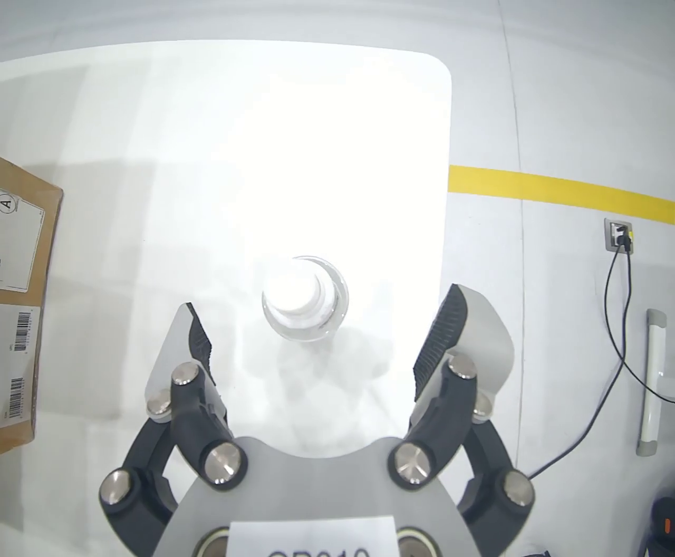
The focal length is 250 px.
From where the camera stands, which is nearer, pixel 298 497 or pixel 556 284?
pixel 298 497

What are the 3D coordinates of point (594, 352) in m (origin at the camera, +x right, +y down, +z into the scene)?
(0.797, 0.219, 0.722)

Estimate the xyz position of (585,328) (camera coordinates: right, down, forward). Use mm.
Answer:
(776, 150, 735)

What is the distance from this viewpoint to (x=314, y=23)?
944 mm

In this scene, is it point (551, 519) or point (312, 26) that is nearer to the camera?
point (551, 519)

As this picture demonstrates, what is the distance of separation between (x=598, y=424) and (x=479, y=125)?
40.47 inches

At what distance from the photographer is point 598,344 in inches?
28.69

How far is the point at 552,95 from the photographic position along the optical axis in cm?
90.3

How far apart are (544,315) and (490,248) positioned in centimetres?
24.9

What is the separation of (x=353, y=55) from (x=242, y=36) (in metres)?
1.06

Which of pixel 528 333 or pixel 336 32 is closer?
pixel 528 333

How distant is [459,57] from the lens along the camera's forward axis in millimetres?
925

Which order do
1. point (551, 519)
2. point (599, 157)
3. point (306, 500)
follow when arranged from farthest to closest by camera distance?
point (599, 157) → point (551, 519) → point (306, 500)

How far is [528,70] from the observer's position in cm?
92.0

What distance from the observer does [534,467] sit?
0.65 m

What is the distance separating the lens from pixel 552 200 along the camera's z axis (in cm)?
81.0

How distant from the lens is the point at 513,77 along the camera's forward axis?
2.999 ft

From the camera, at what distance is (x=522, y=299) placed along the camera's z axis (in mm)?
741

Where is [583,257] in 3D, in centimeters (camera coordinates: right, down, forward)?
(81.5, -7.3, 77.5)

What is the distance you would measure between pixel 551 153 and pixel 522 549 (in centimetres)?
124.4

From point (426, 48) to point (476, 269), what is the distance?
35.52 inches

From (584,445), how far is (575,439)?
0.04m

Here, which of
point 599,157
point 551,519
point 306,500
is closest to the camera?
point 306,500
